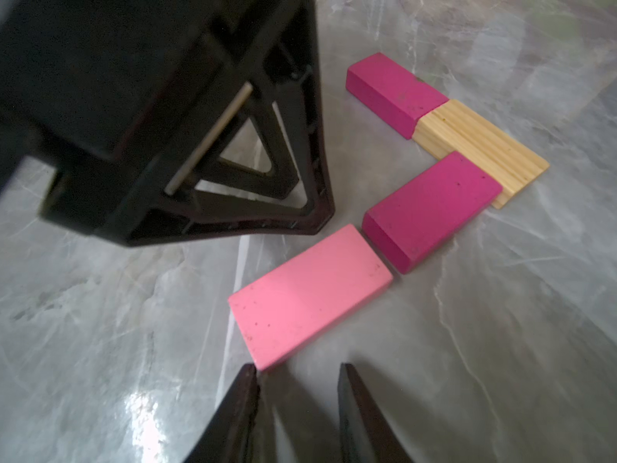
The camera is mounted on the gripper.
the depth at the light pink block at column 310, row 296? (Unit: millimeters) ~100 mm.
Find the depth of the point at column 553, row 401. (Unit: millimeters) ~97 mm.
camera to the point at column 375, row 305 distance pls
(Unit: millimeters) ~113 mm.
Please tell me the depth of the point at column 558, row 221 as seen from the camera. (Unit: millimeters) ~131 mm.
